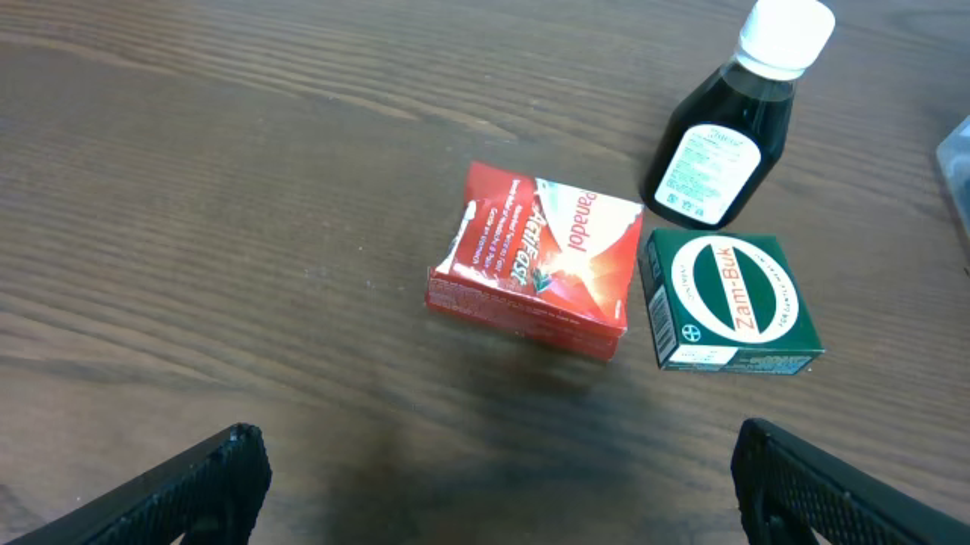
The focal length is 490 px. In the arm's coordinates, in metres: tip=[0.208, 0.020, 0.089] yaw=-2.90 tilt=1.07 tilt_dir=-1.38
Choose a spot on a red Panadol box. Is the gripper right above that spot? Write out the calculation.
Red Panadol box: at (534, 273)
Where the gripper would land: (460, 527)
Offset right in the image: about 0.027 m
Offset up in the image: about 0.091 m
Image right, in the arm's axes = (cos(yaw), sin(yaw)) = (cos(-2.90), sin(-2.90)) = (-0.971, -0.239)
Image up, in the arm's axes = (-sin(yaw), cos(yaw)) = (0.239, -0.971)
Move = offset right * image right + offset up * image up = 0.027 * (-0.971, -0.239) + 0.091 * (0.239, -0.971) = (-0.004, -0.095) m
New position = tip + move = (0.208, 0.020) + (-0.004, -0.095) = (0.204, -0.075) m
Distance to move = sqrt((-0.004)^2 + (-0.095)^2) = 0.095 m
Lined up (within 0.02 m)? 0.095 >= 0.02, so no
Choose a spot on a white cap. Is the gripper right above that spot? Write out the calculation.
White cap: at (790, 24)
Where the gripper would land: (460, 527)
Offset right in the image: about 0.116 m
Offset up in the image: about 0.158 m
Image right, in the arm's axes = (cos(yaw), sin(yaw)) = (cos(-2.90), sin(-2.90)) = (-0.971, -0.239)
Image up, in the arm's axes = (-sin(yaw), cos(yaw)) = (0.239, -0.971)
Move = offset right * image right + offset up * image up = 0.116 * (-0.971, -0.239) + 0.158 * (0.239, -0.971) = (-0.075, -0.181) m
New position = tip + move = (0.208, 0.020) + (-0.075, -0.181) = (0.133, -0.161) m
Distance to move = sqrt((-0.075)^2 + (-0.181)^2) = 0.196 m
Lined up (within 0.02 m)? 0.196 >= 0.02, so no
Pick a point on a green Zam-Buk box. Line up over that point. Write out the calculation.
Green Zam-Buk box: at (729, 312)
Where the gripper would land: (460, 527)
Offset right in the image: about 0.113 m
Offset up in the image: about 0.080 m
Image right, in the arm's axes = (cos(yaw), sin(yaw)) = (cos(-2.90), sin(-2.90)) = (-0.971, -0.239)
Image up, in the arm's axes = (-sin(yaw), cos(yaw)) = (0.239, -0.971)
Move = offset right * image right + offset up * image up = 0.113 * (-0.971, -0.239) + 0.080 * (0.239, -0.971) = (-0.091, -0.105) m
New position = tip + move = (0.208, 0.020) + (-0.091, -0.105) = (0.117, -0.085) m
Distance to move = sqrt((-0.091)^2 + (-0.105)^2) = 0.139 m
Lined up before moving (within 0.02 m)? 0.139 >= 0.02, so no
